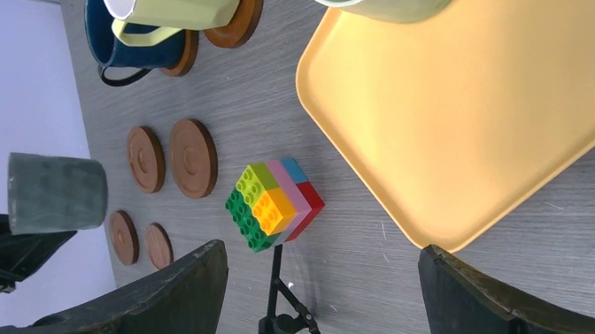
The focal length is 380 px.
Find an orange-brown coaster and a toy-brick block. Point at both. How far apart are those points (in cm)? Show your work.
Orange-brown coaster: pixel (192, 146), depth ≈ 51.1 cm
Toy-brick block: pixel (273, 209), depth ≈ 35.0 cm
Difference across the image ≈ 15.6 cm
Depth difference = 51.1 - 35.0 = 16.1 cm
Total distance = √(difference across the image² + depth difference²) = √(15.6² + 16.1²) = 22.4 cm
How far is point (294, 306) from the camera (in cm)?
41.1
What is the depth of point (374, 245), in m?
0.355
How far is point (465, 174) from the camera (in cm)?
28.4
